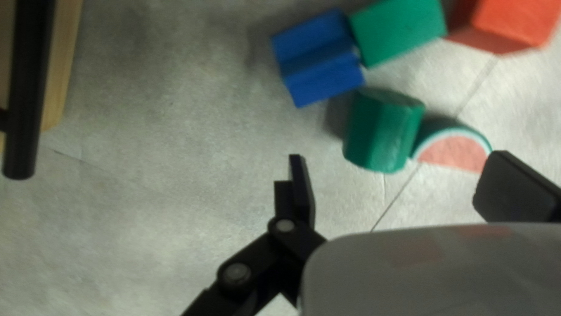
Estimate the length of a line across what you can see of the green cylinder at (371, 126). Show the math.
Real size ~ 3.9 cm
Edge pixels: (348, 119), (414, 141)
Size in pixels = sqrt((414 - 348)**2 + (141 - 119)**2) = 70 px
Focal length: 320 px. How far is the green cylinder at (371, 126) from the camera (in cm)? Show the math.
Depth = focal length * real size / size in pixels = 320 * 3.9 / 70 = 17.8 cm
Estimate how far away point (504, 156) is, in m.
0.138
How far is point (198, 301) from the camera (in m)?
0.091
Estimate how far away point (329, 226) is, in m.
0.249
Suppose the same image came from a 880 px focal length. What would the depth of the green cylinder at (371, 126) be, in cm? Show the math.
Depth = focal length * real size / size in pixels = 880 * 3.9 / 70 = 49.0 cm
